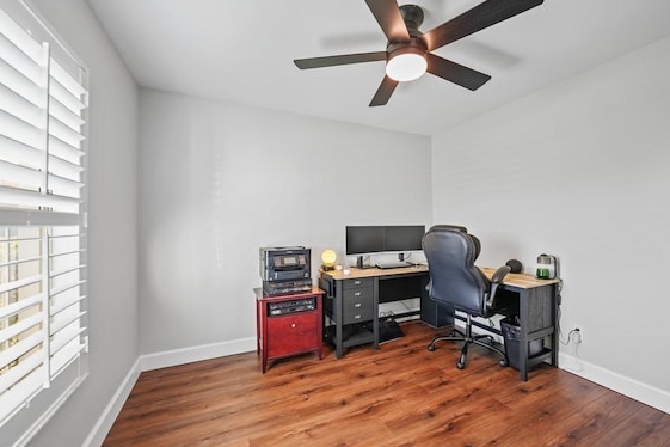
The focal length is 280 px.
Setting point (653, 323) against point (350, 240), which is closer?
point (653, 323)

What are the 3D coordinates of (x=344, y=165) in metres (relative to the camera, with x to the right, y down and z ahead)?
(0.13, -0.68, 3.24)

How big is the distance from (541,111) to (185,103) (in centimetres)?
330

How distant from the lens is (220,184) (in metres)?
2.72

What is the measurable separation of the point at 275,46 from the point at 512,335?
9.51ft

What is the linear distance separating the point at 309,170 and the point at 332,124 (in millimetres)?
613

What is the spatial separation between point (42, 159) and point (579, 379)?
3.56 metres

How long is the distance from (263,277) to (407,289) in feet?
6.01

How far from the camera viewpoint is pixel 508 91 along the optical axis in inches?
98.8

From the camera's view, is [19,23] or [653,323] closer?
[19,23]

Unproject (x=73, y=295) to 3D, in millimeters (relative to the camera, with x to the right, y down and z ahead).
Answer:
(-1266, 354, 1404)

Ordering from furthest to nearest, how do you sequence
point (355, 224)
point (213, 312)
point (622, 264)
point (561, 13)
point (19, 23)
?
point (355, 224), point (213, 312), point (622, 264), point (561, 13), point (19, 23)

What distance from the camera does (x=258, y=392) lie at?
81.9 inches

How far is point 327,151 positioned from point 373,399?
2.44 m

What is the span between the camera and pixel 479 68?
7.03 ft

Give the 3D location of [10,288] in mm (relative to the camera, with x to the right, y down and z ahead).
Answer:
(-1067, 217, 964)

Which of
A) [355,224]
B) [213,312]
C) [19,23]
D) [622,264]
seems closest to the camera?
[19,23]

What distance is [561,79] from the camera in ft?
7.52

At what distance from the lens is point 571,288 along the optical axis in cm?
224

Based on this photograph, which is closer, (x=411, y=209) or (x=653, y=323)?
(x=653, y=323)

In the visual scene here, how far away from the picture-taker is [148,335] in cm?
248

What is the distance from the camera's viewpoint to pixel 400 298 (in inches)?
132

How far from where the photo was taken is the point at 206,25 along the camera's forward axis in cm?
174
